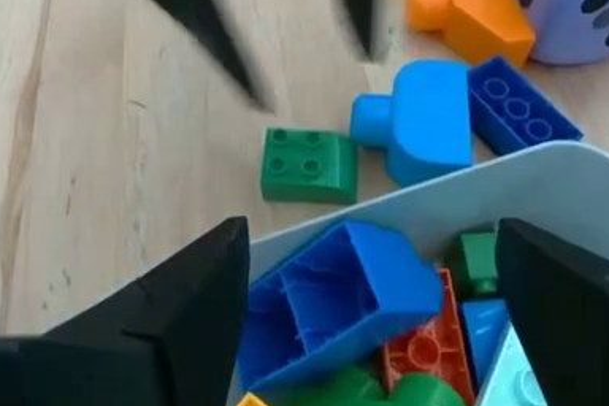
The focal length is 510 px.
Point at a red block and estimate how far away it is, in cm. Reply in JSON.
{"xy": [428, 349], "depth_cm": 18.9}
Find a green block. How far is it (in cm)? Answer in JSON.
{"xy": [310, 157], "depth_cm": 24.9}
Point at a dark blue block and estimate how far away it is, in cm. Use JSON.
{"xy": [486, 314], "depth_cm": 19.4}
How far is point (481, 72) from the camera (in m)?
0.276
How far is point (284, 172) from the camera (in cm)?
24.3
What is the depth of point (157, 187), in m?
0.255
